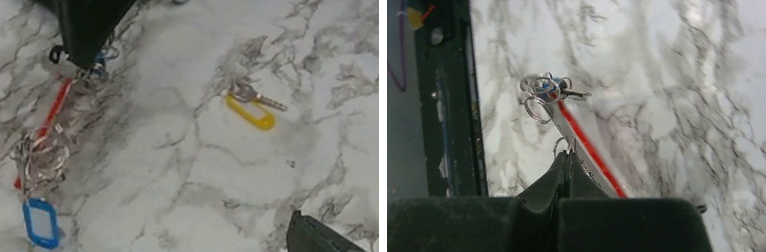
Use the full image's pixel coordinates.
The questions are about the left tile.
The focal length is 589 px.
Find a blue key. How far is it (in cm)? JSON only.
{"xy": [42, 222], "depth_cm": 40.8}
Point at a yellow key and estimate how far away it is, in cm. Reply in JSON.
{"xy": [251, 110], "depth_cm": 50.6}
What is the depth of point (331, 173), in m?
0.478
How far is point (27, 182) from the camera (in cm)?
42.6
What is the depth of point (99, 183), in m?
0.438
